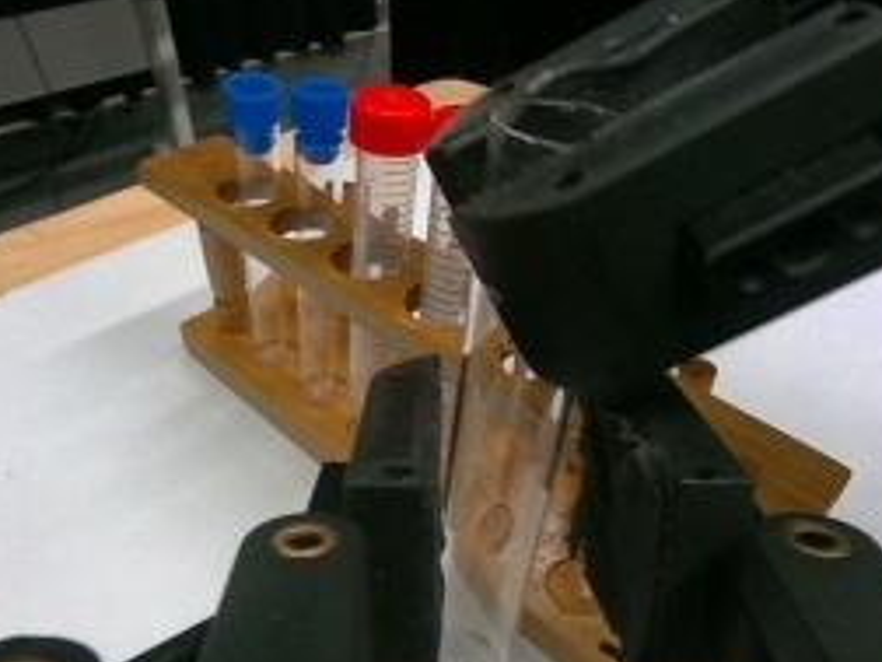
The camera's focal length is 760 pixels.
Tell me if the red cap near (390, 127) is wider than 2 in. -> no
